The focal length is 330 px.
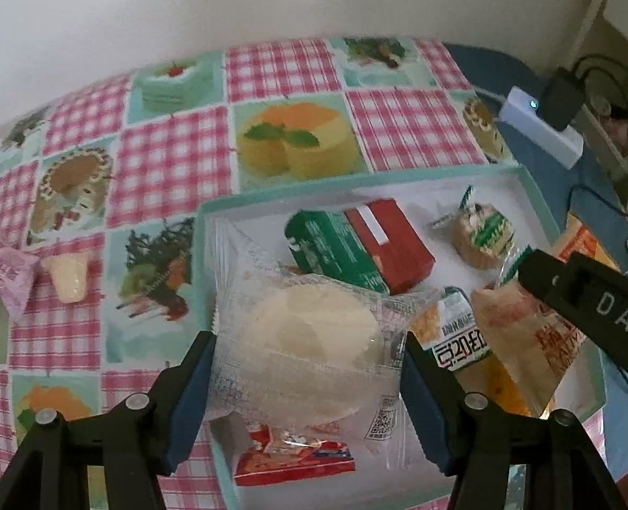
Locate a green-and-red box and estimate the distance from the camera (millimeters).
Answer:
(357, 250), 209 millimeters

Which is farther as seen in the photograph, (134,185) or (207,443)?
(134,185)

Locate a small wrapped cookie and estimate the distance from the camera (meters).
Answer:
[483, 234], 0.227 meters

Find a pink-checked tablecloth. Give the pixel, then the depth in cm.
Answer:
[166,164], 27.3 cm

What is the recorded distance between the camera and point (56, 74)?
0.966 ft

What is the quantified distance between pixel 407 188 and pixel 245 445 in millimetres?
223

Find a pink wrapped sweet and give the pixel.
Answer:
[8,273]

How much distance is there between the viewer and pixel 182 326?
0.217 metres

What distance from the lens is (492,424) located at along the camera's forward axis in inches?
2.49

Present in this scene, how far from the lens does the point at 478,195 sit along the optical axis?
0.863ft

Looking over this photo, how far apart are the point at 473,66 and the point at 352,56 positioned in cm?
17.8

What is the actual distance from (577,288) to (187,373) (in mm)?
111

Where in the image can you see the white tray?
(219, 426)

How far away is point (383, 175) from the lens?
0.786 ft

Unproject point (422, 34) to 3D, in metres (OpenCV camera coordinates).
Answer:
(0.155, -0.308, 0.366)

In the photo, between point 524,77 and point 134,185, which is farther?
point 524,77

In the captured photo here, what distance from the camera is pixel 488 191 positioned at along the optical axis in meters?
0.264

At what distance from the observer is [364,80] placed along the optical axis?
12.54 inches

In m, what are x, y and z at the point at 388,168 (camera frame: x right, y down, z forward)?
(0.065, -0.076, 0.275)

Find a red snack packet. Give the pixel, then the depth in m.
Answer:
(294, 458), 0.157 m

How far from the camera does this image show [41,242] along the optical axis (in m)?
0.241

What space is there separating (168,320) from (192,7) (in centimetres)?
34.8

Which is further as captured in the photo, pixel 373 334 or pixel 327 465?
pixel 327 465
